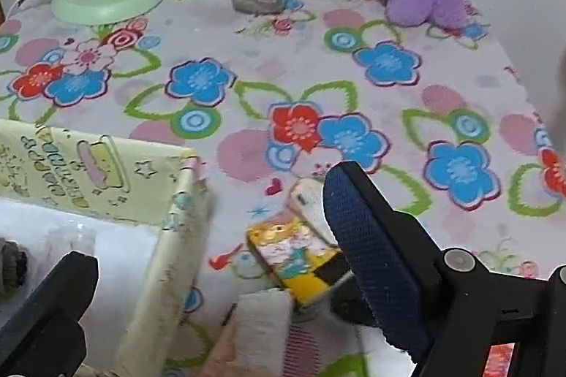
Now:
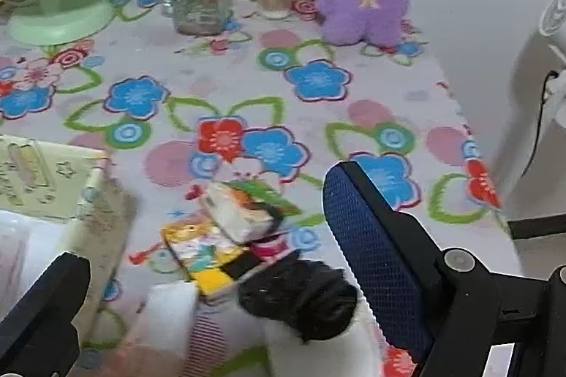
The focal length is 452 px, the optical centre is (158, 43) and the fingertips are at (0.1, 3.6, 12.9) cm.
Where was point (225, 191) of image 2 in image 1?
[315, 186]
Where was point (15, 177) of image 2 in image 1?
[83, 177]
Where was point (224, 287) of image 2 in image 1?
[318, 294]
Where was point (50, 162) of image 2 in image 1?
[128, 161]
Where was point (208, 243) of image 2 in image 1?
[299, 245]
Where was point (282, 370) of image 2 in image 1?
out of view
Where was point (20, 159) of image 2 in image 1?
[90, 158]
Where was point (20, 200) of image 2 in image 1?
[86, 202]
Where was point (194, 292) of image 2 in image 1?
[288, 301]
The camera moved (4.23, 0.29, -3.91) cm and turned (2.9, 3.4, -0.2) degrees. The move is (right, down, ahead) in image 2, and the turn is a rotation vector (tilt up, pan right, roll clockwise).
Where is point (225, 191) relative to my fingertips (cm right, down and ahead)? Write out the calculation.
In image 1: (315, 186)
Lens distortion: too large to triangulate
Depth ≈ 32.3 cm
Right of the camera ≈ 5.0 cm
Down from the camera ≈ 11.1 cm
Offset = (right, down, depth) - fingertips = (5.0, 11.1, 32.3) - (0.1, 3.6, 12.9) = (4.9, 7.5, 19.4) cm
Would the fingertips close on that exact spot? no
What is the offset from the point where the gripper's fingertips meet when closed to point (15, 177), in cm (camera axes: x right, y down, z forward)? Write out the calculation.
In image 1: (83, 177)
Lens distortion: too large to triangulate
Depth ≈ 33.5 cm
Right of the camera ≈ -11.3 cm
Down from the camera ≈ 10.6 cm
Offset = (right, down, depth) - fingertips = (-11.3, 10.6, 33.5) - (0.1, 3.6, 12.9) = (-11.4, 7.0, 20.6) cm
Would the fingertips close on that exact spot? no
